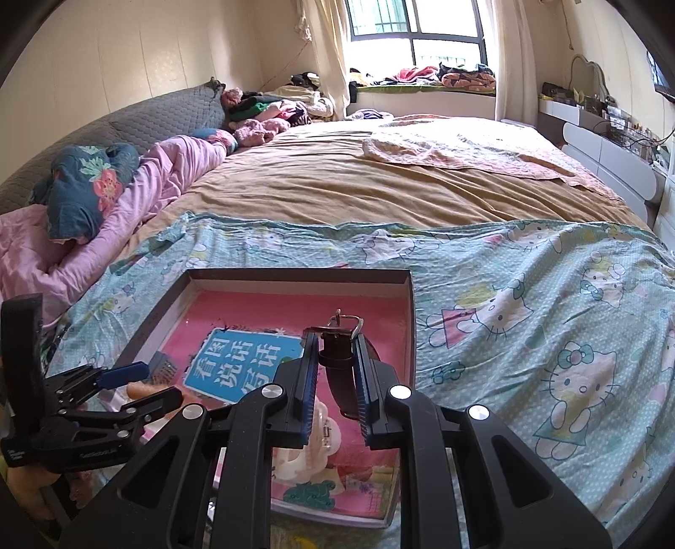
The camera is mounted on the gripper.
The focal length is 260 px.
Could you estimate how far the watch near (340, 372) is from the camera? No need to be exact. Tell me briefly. It's about 11 cm away.
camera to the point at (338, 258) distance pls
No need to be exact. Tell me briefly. Around 35 cm.
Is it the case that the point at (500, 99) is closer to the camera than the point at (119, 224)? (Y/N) N
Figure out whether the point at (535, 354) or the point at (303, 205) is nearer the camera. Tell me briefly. The point at (535, 354) is nearer.
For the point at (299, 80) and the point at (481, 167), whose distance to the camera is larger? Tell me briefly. The farther one is the point at (299, 80).
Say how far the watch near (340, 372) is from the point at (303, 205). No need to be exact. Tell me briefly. It comes to 46 cm.
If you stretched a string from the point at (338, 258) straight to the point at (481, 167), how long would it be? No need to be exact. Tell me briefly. Straight line: 48 cm.
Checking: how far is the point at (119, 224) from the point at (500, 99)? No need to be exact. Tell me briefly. I'd say 285 cm.
